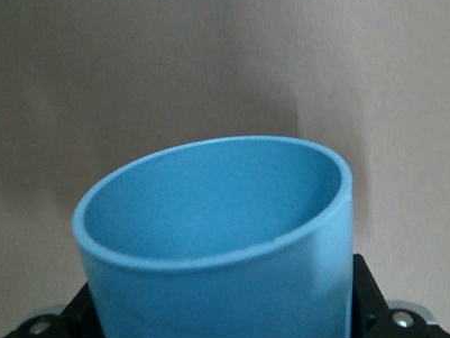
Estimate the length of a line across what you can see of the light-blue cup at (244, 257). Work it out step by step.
Real size ≈ 7.0 cm
Endpoints: (82, 257), (351, 257)
Size in the image = 351 − 82 = 269 px
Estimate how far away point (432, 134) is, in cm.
17.5
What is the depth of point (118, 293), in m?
0.100
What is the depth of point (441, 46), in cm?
17.2
